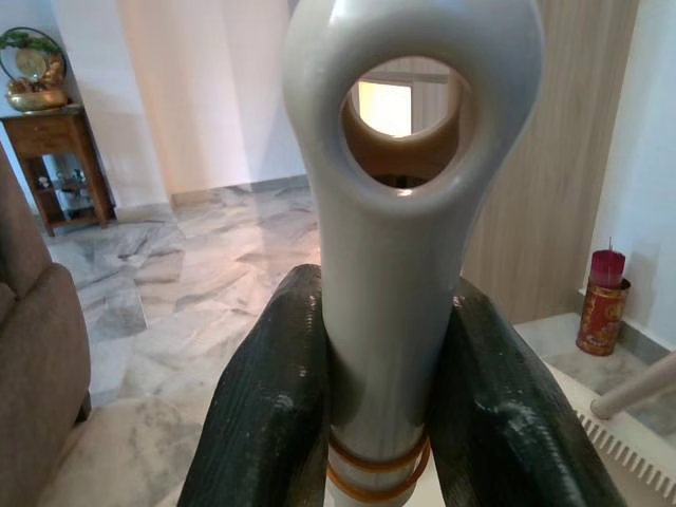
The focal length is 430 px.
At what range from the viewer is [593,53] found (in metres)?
1.025

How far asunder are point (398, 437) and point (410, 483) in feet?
0.071

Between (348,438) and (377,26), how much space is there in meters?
0.068

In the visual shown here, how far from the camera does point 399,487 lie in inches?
3.52

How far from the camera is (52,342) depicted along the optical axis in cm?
88.5

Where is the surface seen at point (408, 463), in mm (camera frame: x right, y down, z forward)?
(13, 42, 86)

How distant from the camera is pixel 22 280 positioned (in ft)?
2.780

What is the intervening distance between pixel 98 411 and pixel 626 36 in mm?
1628

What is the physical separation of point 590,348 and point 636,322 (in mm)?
135

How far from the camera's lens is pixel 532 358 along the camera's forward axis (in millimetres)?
71

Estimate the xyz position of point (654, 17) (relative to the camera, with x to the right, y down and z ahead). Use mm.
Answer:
(713, -540, 984)

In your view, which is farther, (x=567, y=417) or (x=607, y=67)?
(x=607, y=67)

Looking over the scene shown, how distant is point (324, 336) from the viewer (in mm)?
70

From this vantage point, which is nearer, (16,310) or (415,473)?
(415,473)

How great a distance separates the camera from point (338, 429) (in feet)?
0.255

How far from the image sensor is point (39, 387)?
83.7 cm

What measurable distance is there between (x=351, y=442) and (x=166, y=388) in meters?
1.254

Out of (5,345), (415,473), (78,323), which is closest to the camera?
(415,473)

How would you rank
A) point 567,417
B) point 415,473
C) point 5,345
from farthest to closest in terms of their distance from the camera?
1. point 5,345
2. point 415,473
3. point 567,417

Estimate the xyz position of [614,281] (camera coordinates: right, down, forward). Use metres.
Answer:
(0.696, 0.074, 1.095)

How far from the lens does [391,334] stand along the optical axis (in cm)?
6.3

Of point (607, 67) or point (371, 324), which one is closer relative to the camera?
point (371, 324)

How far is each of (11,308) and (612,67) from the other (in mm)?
1430
